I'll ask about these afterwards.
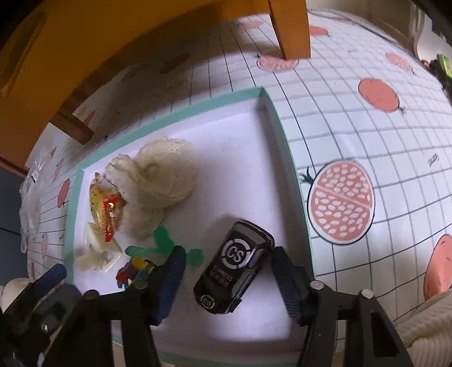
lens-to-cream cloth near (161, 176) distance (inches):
5.8
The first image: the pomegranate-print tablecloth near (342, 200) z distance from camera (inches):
4.8
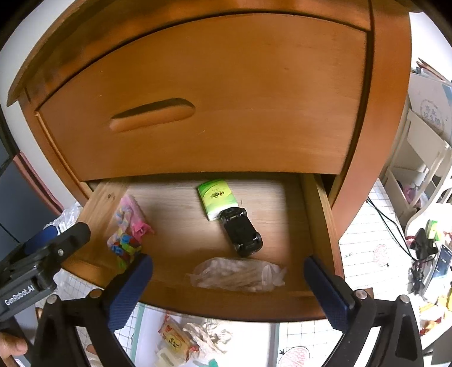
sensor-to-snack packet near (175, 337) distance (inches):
9.3
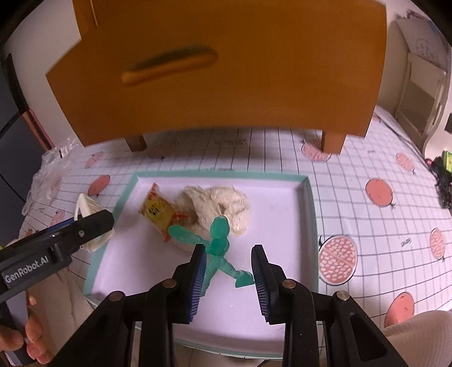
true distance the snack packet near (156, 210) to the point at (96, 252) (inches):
4.9
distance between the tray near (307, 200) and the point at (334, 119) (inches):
4.8
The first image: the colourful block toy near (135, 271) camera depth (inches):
4.5
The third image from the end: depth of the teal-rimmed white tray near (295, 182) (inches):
4.6
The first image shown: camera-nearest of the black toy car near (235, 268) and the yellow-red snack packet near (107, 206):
black toy car
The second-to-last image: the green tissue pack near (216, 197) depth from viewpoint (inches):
10.5
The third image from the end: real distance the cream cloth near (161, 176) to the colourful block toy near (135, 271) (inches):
3.2
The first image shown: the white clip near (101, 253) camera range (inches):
5.4
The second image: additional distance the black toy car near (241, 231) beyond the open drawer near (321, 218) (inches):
1.4
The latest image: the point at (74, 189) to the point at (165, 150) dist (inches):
11.2
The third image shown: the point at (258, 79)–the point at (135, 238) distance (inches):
10.2
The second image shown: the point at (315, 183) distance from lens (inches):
8.4
